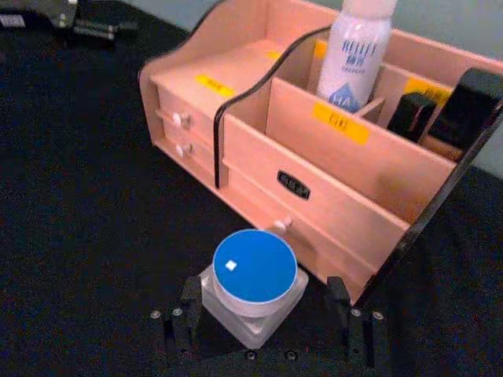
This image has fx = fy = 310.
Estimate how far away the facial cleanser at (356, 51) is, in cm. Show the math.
Physical size ≈ 4.1 cm
Opposite edges: (328, 45), (382, 58)
Size in pixels = √((382 − 328)² + (58 − 45)²) = 56 px
Depth = focal length × physical size / size in pixels = 310 × 4.1 / 56 = 22.7 cm
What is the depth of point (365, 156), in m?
0.240
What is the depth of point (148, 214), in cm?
28.9
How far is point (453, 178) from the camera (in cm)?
18.8
